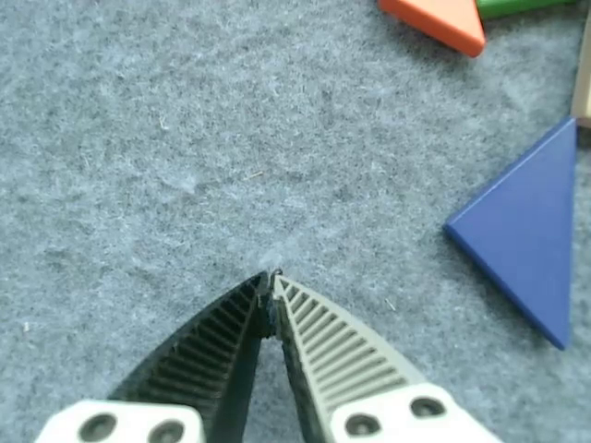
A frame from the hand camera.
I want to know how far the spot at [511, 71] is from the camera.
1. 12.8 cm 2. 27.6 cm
1
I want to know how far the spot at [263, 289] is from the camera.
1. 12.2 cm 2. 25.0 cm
1
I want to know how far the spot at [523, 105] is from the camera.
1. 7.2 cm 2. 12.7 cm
2
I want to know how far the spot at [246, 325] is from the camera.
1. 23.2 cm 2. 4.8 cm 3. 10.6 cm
3
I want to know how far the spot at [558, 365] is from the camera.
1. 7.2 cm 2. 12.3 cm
2
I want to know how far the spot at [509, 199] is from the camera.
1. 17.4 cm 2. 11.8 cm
2
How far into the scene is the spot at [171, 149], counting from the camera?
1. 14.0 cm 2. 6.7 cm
1
